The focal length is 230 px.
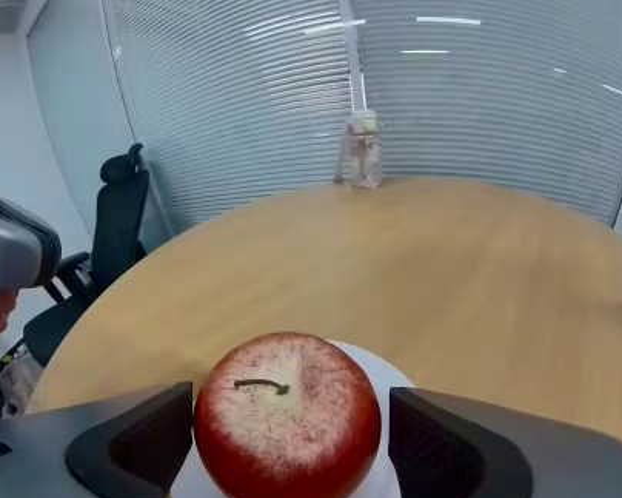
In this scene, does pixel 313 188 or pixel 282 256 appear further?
pixel 313 188

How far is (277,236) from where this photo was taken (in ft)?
1.216

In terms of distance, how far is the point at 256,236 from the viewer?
0.381 metres

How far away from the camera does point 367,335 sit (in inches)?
7.04

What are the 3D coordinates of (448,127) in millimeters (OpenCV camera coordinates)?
(425, -375, 638)

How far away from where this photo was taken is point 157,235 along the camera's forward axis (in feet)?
3.723

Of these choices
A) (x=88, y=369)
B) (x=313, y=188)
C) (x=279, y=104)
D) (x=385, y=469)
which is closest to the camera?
(x=385, y=469)

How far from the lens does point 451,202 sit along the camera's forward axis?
426 millimetres

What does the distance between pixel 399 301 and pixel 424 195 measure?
35.7 cm

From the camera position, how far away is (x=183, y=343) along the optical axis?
183 mm

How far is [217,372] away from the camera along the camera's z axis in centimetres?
7.0

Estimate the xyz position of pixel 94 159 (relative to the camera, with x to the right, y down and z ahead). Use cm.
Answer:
(-122.5, -55.5, 98.9)

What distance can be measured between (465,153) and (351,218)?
550 millimetres

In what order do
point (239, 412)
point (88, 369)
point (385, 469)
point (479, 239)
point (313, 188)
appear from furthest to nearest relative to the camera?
point (313, 188) → point (479, 239) → point (88, 369) → point (385, 469) → point (239, 412)

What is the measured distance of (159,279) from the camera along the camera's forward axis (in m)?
0.287

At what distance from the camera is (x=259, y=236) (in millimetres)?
379

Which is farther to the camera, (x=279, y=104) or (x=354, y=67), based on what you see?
(x=279, y=104)

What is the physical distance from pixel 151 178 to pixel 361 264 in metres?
1.149

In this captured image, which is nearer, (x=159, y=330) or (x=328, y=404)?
(x=328, y=404)

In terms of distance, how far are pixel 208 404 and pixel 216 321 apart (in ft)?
0.529

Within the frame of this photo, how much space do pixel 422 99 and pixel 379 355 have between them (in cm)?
75.9

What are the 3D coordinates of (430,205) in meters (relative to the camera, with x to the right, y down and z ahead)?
(0.225, -0.083, 0.422)

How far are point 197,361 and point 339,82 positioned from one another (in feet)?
2.662
